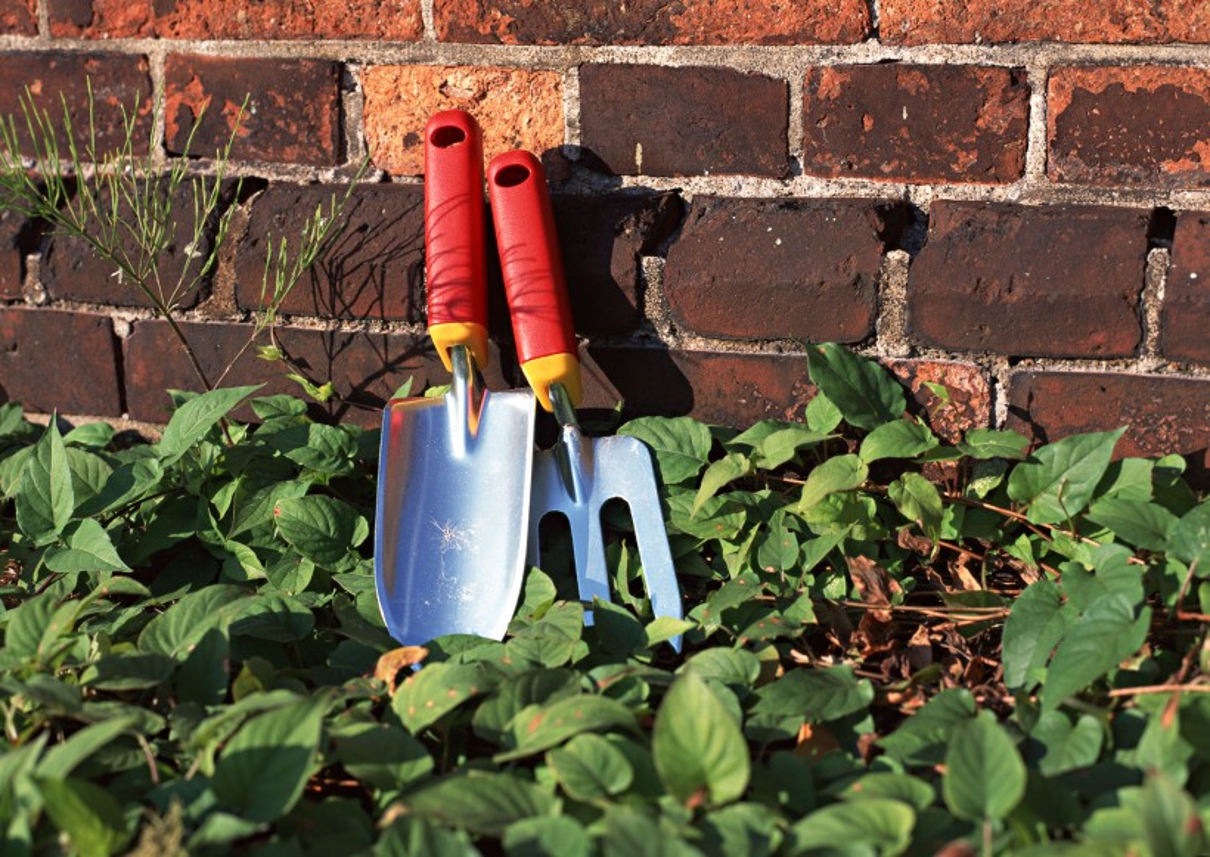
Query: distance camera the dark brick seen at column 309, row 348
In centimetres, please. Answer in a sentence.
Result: Seen from the camera, the dark brick seen at column 309, row 348 lies at a depth of 107.6 centimetres.
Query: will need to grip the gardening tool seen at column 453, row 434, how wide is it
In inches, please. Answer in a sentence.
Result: The estimated width of the gardening tool seen at column 453, row 434 is 2.9 inches.
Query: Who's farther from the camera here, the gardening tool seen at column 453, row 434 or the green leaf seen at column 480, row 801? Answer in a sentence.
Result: From the camera's viewpoint, the farther of the gardening tool seen at column 453, row 434 and the green leaf seen at column 480, row 801 is the gardening tool.
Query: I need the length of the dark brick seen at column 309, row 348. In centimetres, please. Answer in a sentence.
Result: The true length of the dark brick seen at column 309, row 348, not its pixel size, is 20.8 centimetres.
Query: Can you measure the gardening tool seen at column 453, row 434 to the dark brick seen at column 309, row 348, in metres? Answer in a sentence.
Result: The straight-line distance between the gardening tool seen at column 453, row 434 and the dark brick seen at column 309, row 348 is 0.117 metres.
